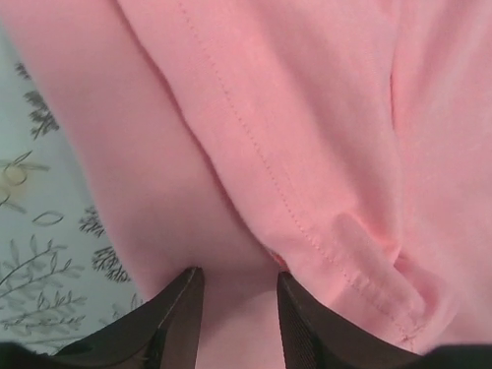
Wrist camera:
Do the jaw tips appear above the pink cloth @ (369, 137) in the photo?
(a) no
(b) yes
(a)
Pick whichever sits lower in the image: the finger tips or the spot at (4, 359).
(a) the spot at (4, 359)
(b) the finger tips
(a)
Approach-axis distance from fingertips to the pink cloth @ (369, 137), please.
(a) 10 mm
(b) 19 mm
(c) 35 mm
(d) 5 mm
(c)
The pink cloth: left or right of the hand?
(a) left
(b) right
(b)
